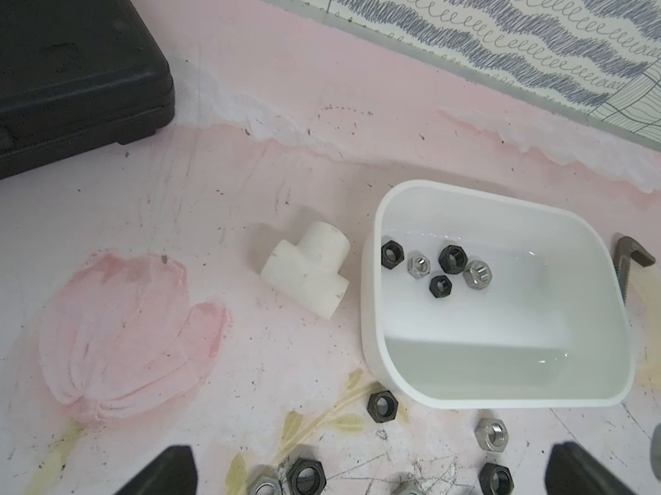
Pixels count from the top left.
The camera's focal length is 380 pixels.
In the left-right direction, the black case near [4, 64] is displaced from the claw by 22.6 cm to the left.
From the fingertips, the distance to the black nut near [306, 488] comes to 19.4 cm.
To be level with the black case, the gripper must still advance 19.2 cm.
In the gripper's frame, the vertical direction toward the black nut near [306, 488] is down.
